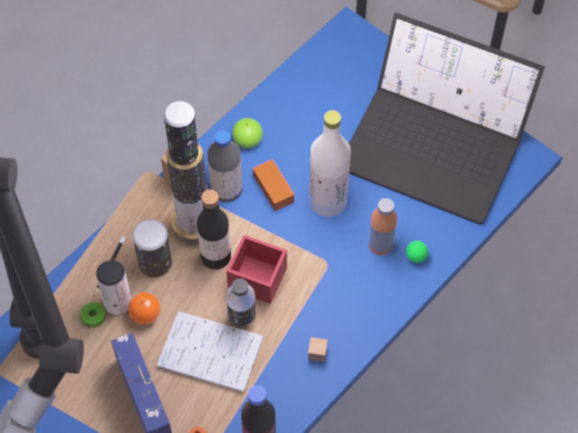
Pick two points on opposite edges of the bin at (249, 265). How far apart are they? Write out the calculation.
Physical size: about 10.2 cm
Opposite edges: (232, 259), (282, 278)
Size in the image = sqrt((282 - 232)^2 + (278 - 259)^2) = 53 px
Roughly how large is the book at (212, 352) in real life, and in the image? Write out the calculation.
Physical size: about 17.0 cm
Opposite edges: (167, 339), (253, 364)
Size in the image = sqrt((253 - 167)^2 + (364 - 339)^2) = 90 px
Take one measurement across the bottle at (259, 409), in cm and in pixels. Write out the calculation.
Physical size: about 5.4 cm
Opposite edges: (242, 409), (274, 409)
Size in the image = 274 - 242 = 32 px
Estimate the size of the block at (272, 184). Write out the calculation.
Physical size: about 10.0 cm
Opposite edges: (260, 164), (286, 206)
Size in the image = sqrt((286 - 260)^2 + (206 - 164)^2) = 49 px
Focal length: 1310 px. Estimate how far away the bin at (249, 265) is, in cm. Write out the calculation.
Distance = focal length * physical size / size in the image = 1310 * 10.2 / 53 = 252.1 cm
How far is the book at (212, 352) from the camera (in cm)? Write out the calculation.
Distance = focal length * physical size / size in the image = 1310 * 17.0 / 90 = 247.4 cm
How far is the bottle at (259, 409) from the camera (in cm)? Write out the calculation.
Distance = focal length * physical size / size in the image = 1310 * 5.4 / 32 = 221.1 cm
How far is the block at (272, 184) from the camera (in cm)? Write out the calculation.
Distance = focal length * physical size / size in the image = 1310 * 10.0 / 49 = 267.3 cm
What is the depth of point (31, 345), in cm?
244.2
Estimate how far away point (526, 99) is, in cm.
261.9
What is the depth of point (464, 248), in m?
2.584
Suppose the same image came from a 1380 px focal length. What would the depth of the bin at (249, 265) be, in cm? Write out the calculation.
Distance = focal length * physical size / size in the image = 1380 * 10.2 / 53 = 265.6 cm
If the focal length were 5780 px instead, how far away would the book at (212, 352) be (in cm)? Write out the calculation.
Distance = focal length * physical size / size in the image = 5780 * 17.0 / 90 = 1091.8 cm
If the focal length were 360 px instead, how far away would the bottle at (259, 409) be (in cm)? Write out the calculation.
Distance = focal length * physical size / size in the image = 360 * 5.4 / 32 = 60.8 cm
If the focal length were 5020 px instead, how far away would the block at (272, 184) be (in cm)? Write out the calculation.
Distance = focal length * physical size / size in the image = 5020 * 10.0 / 49 = 1024.5 cm
